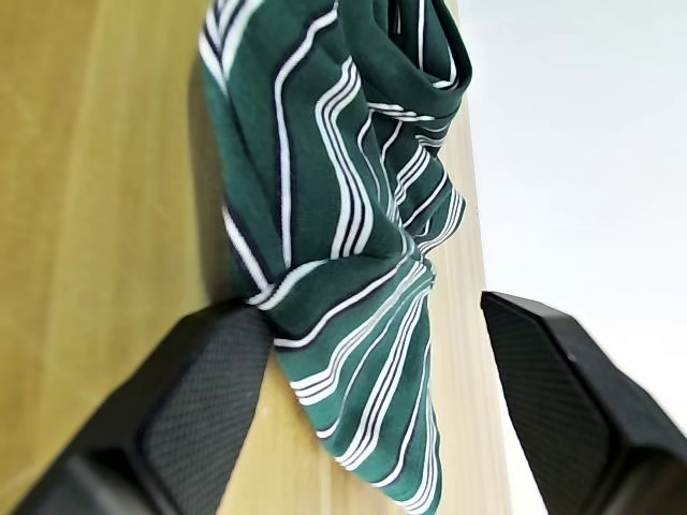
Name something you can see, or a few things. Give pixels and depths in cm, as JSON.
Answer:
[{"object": "shirt", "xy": [344, 247], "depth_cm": 10.3}]

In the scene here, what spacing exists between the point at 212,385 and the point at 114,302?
0.102 feet

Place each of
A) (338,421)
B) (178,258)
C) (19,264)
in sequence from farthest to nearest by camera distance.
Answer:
(338,421), (178,258), (19,264)

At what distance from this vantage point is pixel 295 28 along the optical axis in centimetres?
8.9

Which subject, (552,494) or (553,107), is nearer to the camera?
(552,494)

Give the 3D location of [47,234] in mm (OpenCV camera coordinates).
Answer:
(-60, -9, 65)

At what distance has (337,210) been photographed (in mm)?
99

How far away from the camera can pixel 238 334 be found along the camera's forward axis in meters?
0.07

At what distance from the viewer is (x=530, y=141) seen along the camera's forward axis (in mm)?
527

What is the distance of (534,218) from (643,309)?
196 millimetres

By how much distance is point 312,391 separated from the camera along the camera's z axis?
0.10 metres

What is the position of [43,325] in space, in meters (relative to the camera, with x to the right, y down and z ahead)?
(-0.059, 0.009, 0.062)

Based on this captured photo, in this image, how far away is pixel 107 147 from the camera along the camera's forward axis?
0.247 ft

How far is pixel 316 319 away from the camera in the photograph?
0.09 m

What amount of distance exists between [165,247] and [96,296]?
19mm

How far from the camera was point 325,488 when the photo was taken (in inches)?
5.12

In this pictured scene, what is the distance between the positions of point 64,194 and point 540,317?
0.10 metres

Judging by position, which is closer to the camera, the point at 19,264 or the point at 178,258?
the point at 19,264
